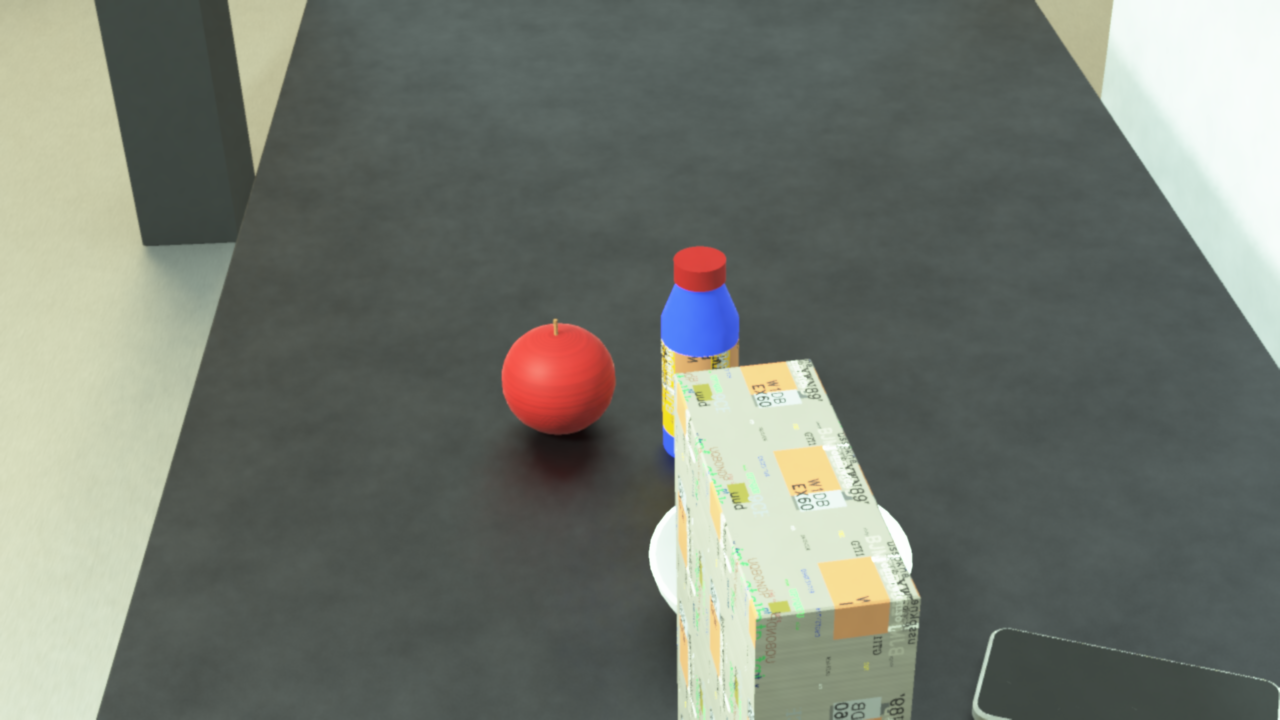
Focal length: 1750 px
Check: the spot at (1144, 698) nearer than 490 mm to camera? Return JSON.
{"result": false}
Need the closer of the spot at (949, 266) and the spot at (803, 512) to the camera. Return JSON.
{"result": "spot at (803, 512)"}
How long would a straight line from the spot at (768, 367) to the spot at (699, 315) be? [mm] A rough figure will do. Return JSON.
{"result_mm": 255}
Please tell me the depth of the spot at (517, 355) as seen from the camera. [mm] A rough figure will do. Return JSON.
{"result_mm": 1056}
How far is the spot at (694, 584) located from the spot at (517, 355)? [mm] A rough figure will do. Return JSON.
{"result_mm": 333}
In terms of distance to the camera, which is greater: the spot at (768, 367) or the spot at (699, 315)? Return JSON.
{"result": "spot at (699, 315)"}
